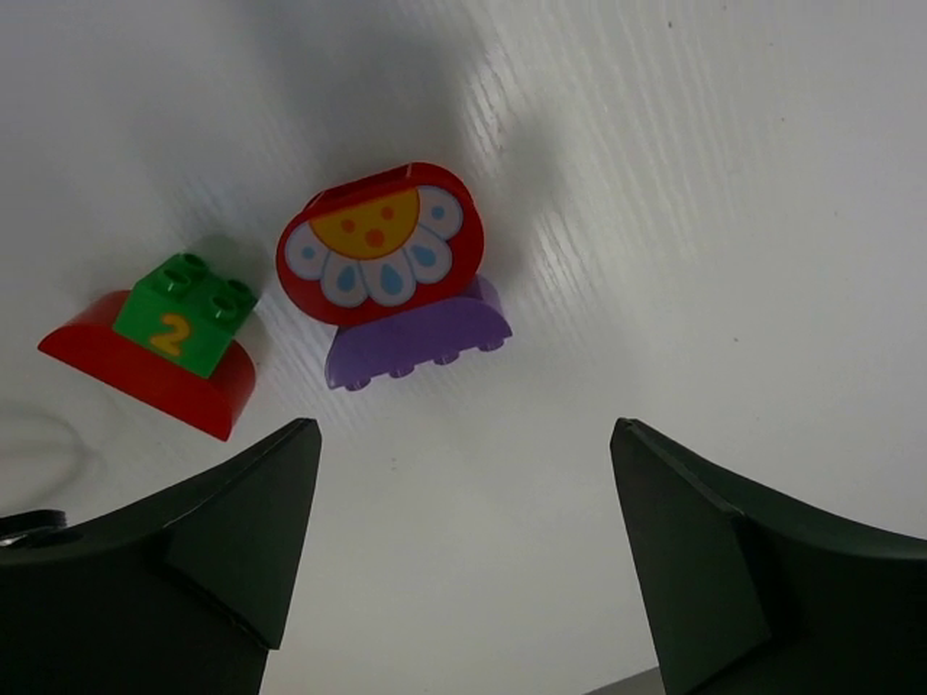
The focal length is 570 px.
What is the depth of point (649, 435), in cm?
13.0
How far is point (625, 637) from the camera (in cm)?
30.1
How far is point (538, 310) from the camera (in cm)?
21.5
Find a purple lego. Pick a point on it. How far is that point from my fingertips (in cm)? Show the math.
Where the fingertips would meet: at (463, 437), depth ≈ 14.9 cm
Purple lego: at (436, 332), depth ≈ 18.2 cm
Forward = object depth - fingertip depth = 18.2 - 14.9 = 3.3 cm
Right of the fingertips ≈ -0.9 cm
Down from the fingertips ≈ -2.9 cm
Total distance = √(forward² + right² + down²) = √(3.3² + (-0.9)² + (-2.9)²) = 4.5 cm
